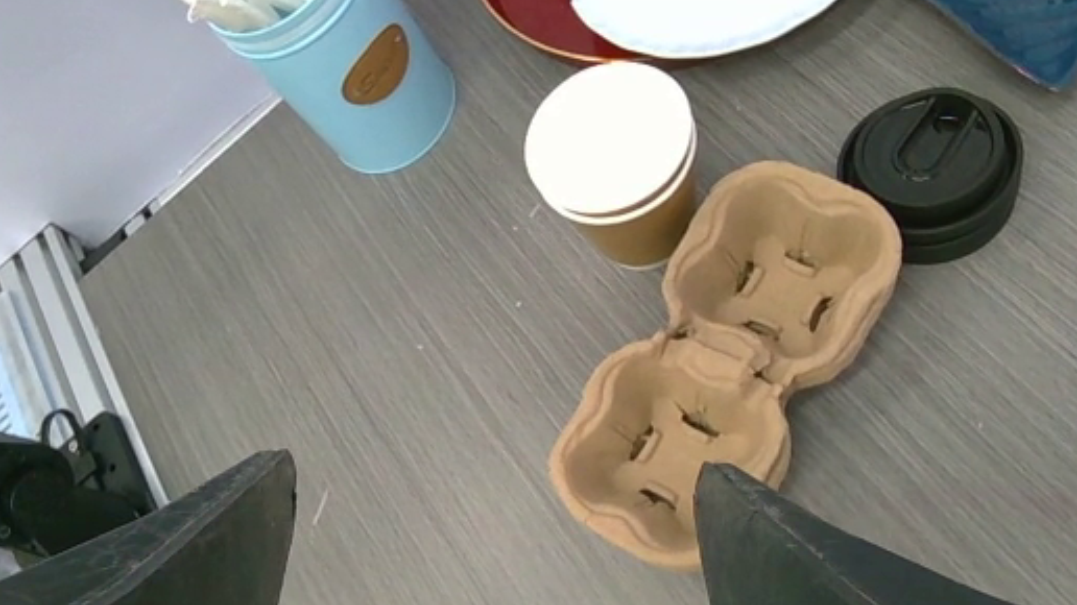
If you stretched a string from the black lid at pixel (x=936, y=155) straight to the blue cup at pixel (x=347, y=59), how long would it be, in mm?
About 341 mm.
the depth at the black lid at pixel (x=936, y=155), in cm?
About 42.0 cm.
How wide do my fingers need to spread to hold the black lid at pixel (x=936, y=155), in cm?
About 7.7 cm.
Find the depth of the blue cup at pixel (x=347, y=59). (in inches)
About 19.8 in.
